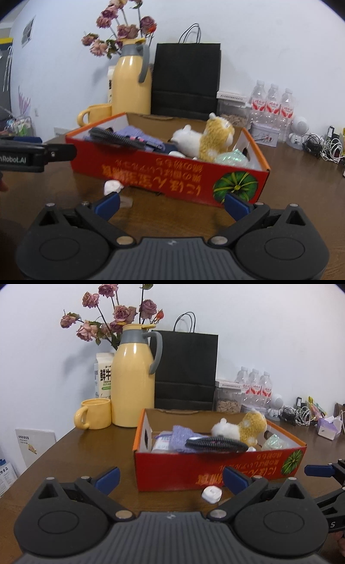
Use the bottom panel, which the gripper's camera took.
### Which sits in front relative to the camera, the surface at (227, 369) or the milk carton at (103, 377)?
Looks like the milk carton at (103, 377).

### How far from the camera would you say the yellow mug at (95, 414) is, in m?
Maybe 0.426 m.

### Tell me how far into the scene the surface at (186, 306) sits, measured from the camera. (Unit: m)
I'd estimate 0.560 m.

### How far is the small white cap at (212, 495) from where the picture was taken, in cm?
The small white cap at (212, 495) sits about 21.4 cm away.

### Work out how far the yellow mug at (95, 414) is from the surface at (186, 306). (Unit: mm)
Roughly 589 mm in a straight line.

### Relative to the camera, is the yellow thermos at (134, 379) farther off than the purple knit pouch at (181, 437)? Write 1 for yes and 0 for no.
1

